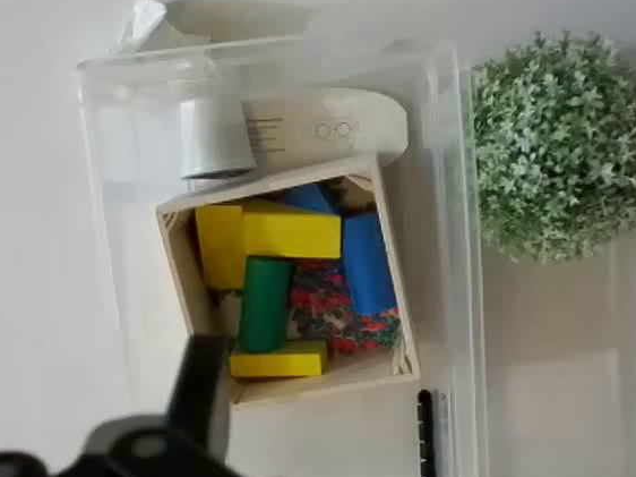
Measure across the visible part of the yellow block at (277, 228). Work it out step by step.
True size ≈ 5.9 cm
Edge pixels: (244, 227), (340, 232)
Apparent size = √((340 - 244)² + (232 - 227)²) = 96 px
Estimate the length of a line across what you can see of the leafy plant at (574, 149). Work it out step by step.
True size ≈ 11.6 cm
Edge pixels: (565, 34), (583, 255)
Apparent size = √((583 - 565)² + (255 - 34)²) = 222 px
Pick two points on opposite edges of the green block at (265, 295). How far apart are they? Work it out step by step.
True size ≈ 6.2 cm
Edge pixels: (260, 352), (270, 258)
Apparent size = √((270 - 260)² + (352 - 258)²) = 95 px
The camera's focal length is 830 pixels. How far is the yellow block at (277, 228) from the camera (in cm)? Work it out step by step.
Depth = focal length × true size / apparent size = 830 × 5.9 / 96 = 51.0 cm
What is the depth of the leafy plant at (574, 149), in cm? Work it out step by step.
Depth = focal length × true size / apparent size = 830 × 11.6 / 222 = 43.4 cm
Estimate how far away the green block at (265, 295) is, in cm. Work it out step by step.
Depth = focal length × true size / apparent size = 830 × 6.2 / 95 = 54.2 cm
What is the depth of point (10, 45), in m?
0.538
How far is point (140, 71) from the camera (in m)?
0.520
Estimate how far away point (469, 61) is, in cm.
51.5
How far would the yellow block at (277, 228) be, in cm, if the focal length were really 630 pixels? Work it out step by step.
Depth = focal length × true size / apparent size = 630 × 5.9 / 96 = 38.7 cm
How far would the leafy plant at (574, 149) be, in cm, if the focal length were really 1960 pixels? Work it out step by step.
Depth = focal length × true size / apparent size = 1960 × 11.6 / 222 = 102.4 cm
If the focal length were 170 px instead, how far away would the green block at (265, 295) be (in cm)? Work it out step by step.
Depth = focal length × true size / apparent size = 170 × 6.2 / 95 = 11.1 cm
